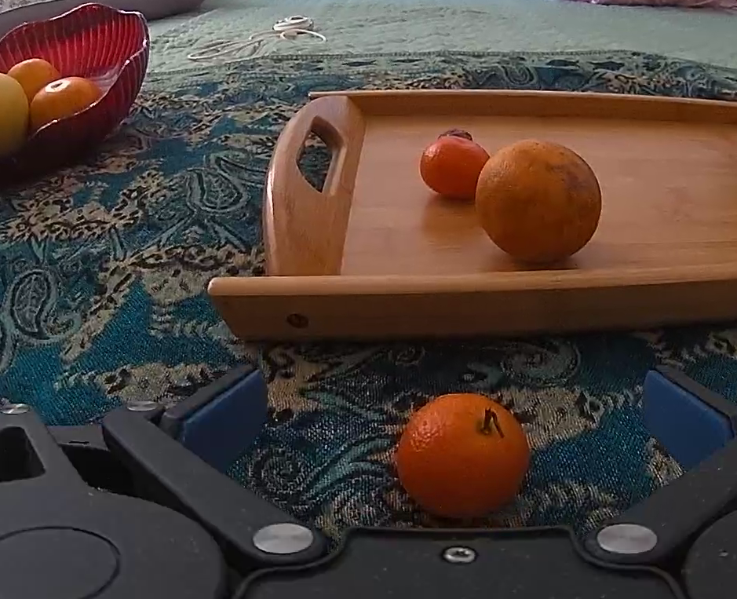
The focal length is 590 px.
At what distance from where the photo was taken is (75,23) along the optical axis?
0.481 meters

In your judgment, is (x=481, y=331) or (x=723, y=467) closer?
(x=723, y=467)

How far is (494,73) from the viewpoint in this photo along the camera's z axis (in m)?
0.508

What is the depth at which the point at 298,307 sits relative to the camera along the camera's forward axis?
0.207m

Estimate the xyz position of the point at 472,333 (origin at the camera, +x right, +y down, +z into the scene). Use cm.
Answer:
(3.7, 1.2, 21.0)

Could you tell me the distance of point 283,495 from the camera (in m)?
0.161

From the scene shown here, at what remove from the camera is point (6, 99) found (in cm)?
35.9

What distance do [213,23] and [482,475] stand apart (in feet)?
3.600

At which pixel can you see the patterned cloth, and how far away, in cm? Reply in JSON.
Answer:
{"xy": [29, 283], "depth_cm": 26.5}

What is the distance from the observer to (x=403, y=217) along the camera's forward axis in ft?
0.931

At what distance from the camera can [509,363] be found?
0.204 meters

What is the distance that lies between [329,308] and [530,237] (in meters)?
0.083

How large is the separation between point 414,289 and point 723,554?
15.4cm

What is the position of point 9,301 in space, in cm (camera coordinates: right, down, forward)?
(-17.9, 0.7, 25.1)

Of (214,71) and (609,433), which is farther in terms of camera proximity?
(214,71)

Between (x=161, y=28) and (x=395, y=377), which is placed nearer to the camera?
(x=395, y=377)

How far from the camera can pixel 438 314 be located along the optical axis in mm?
205

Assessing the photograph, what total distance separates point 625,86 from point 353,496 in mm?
471
